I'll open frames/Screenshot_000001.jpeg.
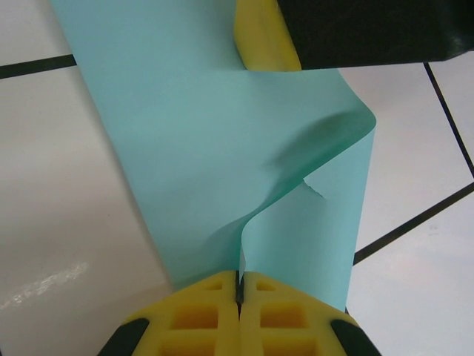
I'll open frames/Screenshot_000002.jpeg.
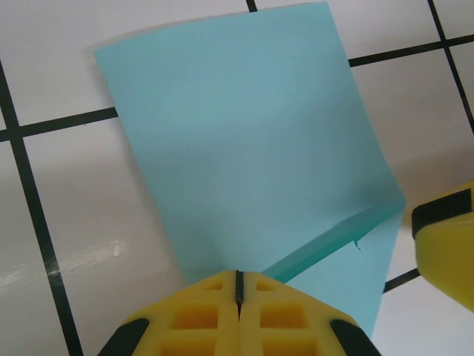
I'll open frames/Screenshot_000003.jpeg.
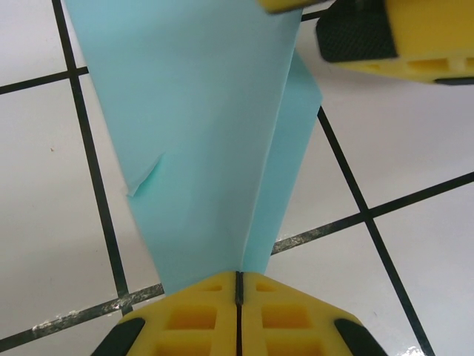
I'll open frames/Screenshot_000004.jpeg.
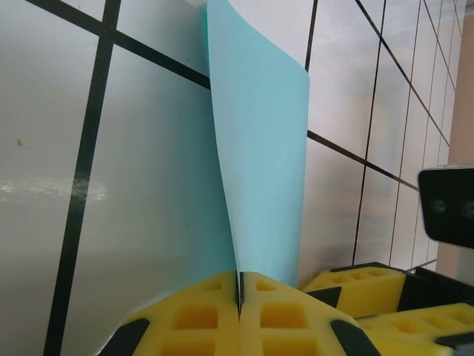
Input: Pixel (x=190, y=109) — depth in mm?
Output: It's 101 mm away.
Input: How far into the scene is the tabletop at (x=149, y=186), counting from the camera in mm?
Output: I'd estimate 91 mm.
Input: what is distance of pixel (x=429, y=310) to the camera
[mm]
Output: Estimated at 119 mm.
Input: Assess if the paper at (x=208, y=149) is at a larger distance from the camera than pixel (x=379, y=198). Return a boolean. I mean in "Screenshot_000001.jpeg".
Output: False
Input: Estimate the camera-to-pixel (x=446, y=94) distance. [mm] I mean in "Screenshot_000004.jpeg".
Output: About 457 mm from the camera.
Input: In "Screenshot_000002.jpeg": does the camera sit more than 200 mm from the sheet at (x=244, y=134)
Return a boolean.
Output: False
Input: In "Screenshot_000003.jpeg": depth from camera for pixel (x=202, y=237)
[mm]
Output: Around 114 mm.
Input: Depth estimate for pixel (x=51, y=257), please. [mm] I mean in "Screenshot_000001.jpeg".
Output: It's 82 mm away.
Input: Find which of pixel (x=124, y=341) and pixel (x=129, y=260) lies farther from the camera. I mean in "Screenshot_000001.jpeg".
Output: Pixel (x=129, y=260) is further away.
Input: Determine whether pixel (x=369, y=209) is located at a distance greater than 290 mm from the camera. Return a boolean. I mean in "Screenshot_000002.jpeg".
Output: False
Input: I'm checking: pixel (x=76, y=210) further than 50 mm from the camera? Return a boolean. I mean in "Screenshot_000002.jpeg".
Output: True
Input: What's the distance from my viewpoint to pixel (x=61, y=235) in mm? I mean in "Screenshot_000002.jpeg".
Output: It's 99 mm away.
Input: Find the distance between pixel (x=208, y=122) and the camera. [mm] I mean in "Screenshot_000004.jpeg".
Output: Somewhere near 107 mm.
